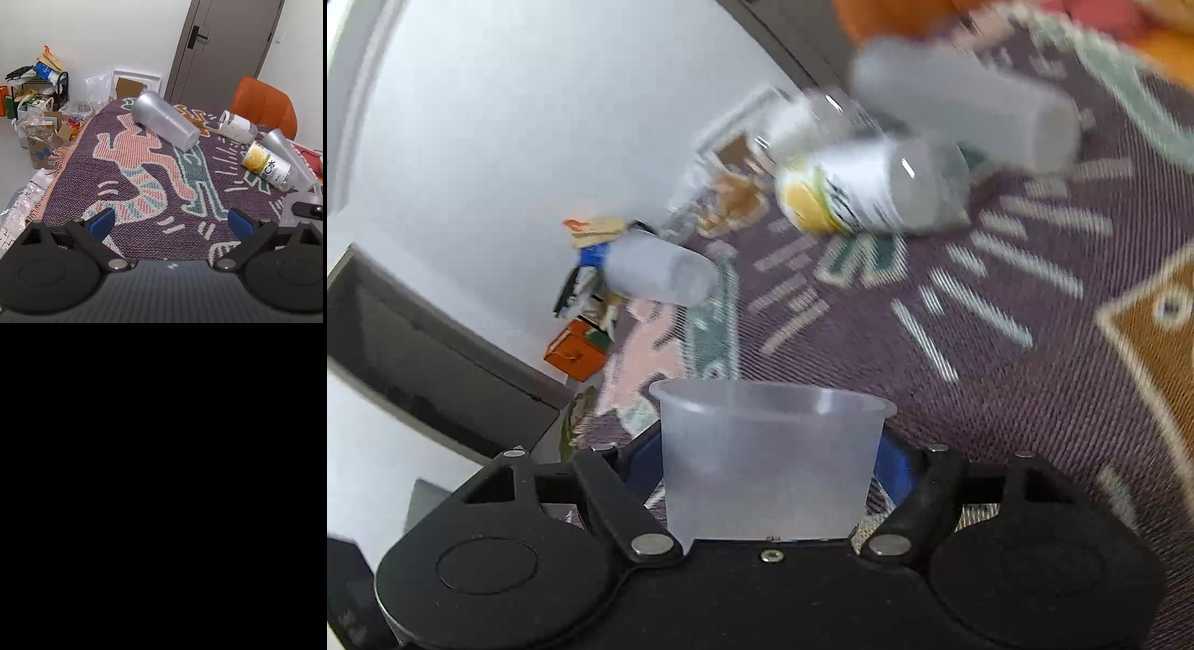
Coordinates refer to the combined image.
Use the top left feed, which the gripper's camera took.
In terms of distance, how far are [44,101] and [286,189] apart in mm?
1724

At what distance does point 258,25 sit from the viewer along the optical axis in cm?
125.3

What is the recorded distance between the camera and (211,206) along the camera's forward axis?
0.950 feet

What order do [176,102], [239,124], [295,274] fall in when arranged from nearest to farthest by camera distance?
[295,274] → [239,124] → [176,102]

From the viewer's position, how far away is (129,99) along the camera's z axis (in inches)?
21.75

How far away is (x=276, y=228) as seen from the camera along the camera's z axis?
8.0 cm

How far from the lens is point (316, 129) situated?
0.907 m

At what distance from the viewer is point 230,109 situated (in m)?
0.795

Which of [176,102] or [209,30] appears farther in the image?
[176,102]

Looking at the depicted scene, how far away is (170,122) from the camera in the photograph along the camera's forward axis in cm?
37.8

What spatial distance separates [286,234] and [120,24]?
5.939ft

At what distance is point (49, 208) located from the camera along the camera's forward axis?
0.732ft

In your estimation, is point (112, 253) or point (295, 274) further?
point (112, 253)

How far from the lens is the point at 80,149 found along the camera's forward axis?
1.085 feet

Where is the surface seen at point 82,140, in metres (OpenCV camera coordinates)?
(-0.164, -0.043, 0.359)

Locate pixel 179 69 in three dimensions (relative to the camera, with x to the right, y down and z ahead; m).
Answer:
(0.165, -0.873, 1.594)

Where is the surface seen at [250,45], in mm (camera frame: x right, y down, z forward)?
(852, -1162, 1406)

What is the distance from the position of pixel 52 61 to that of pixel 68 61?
187 mm

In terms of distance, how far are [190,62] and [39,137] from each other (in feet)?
4.657

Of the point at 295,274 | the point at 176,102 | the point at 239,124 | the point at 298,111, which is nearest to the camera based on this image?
the point at 295,274

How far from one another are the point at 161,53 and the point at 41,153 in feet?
4.321

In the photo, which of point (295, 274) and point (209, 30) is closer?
point (295, 274)

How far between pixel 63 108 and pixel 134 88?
689mm
